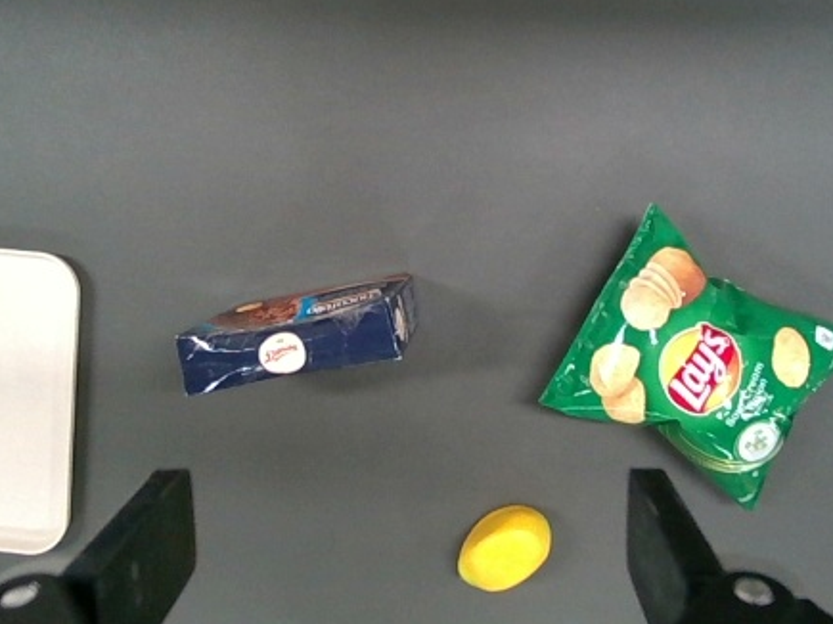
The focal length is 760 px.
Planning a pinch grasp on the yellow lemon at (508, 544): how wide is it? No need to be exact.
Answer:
about 6 centimeters
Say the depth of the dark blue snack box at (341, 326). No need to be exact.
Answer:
about 46 centimeters
